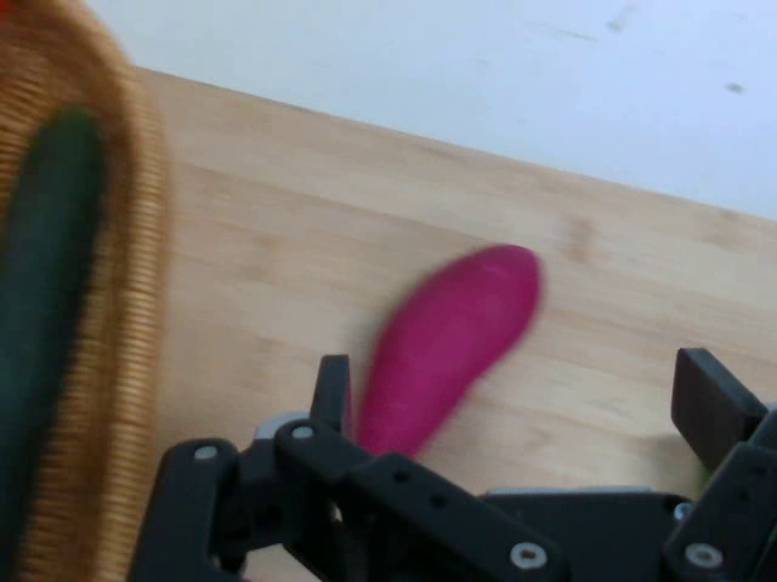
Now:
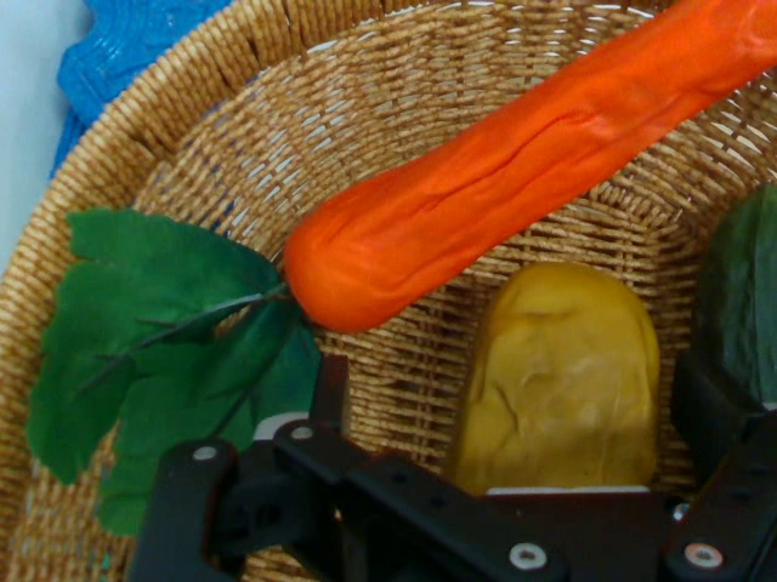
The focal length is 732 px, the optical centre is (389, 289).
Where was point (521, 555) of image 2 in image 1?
on the gripper
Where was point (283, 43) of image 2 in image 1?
out of view
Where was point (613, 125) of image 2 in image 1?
out of view
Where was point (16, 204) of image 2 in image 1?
out of view
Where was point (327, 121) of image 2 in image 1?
out of view
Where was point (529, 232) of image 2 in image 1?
out of view
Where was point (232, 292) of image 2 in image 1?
out of view
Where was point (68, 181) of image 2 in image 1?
out of view
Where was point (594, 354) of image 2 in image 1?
out of view
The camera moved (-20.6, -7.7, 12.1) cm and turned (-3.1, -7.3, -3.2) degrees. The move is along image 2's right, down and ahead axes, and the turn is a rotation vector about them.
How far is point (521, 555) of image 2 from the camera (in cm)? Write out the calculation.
Match in image 1: it moves with the camera, so can't triangulate
Estimated depth ≈ 9.5 cm
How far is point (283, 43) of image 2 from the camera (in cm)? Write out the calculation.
Match in image 1: out of view, so can't triangulate
Estimated depth ≈ 21.2 cm
